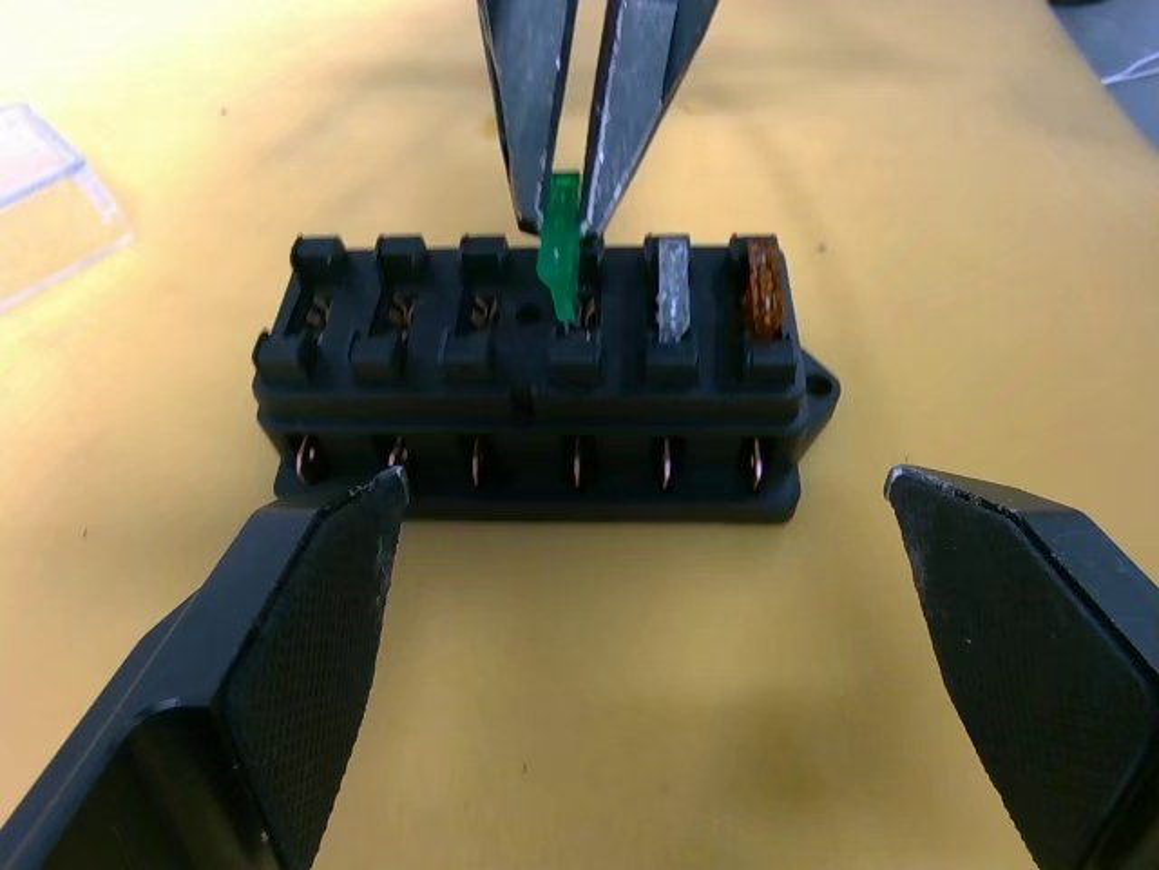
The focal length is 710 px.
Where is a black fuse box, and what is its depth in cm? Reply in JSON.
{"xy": [411, 354], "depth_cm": 12.1}
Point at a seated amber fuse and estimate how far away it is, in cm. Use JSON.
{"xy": [763, 298], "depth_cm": 11.5}
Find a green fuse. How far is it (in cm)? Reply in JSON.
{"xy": [556, 263], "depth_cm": 10.2}
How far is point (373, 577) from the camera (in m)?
0.090
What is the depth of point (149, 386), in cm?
15.1
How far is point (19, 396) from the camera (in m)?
0.150
